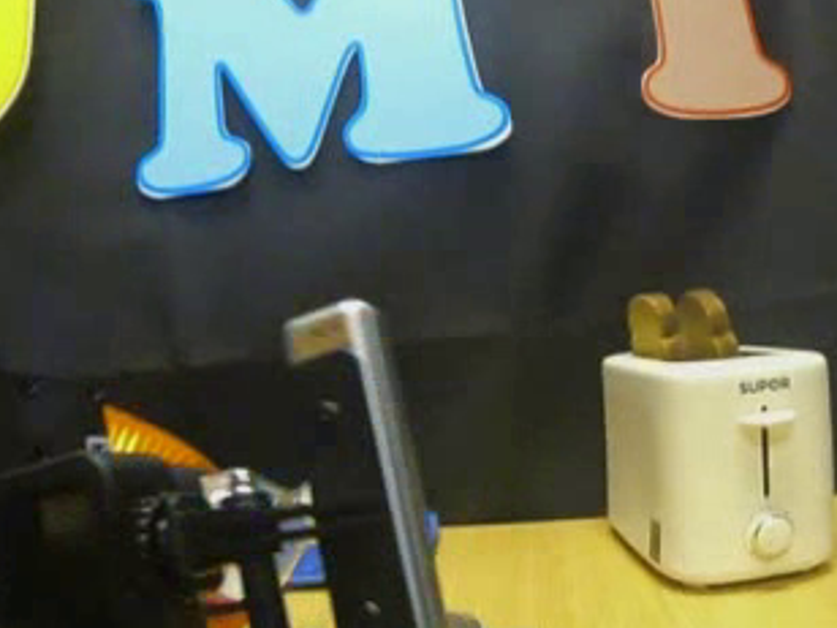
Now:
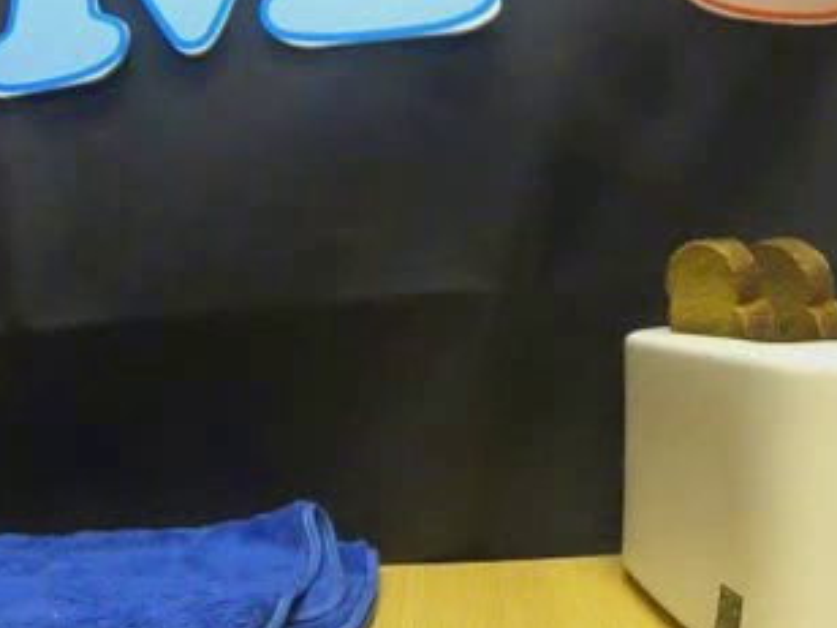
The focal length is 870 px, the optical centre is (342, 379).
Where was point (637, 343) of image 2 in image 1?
[609, 365]
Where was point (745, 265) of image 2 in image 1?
[668, 311]
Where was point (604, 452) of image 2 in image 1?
[594, 442]
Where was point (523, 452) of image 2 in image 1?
[539, 443]
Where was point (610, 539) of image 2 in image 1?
[601, 504]
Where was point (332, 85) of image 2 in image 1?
[399, 189]
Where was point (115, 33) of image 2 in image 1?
[240, 152]
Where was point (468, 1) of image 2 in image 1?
[489, 125]
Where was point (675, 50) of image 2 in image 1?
[645, 142]
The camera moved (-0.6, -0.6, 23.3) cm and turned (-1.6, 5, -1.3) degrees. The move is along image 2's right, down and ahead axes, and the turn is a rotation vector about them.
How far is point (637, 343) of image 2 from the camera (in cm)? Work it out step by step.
Same point in image 1: (609, 365)
Lens distortion: too large to triangulate
Estimated depth: about 45.2 cm
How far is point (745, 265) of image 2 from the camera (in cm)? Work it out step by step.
Same point in image 1: (668, 311)
Lens distortion: too large to triangulate
Estimated depth: about 37.5 cm
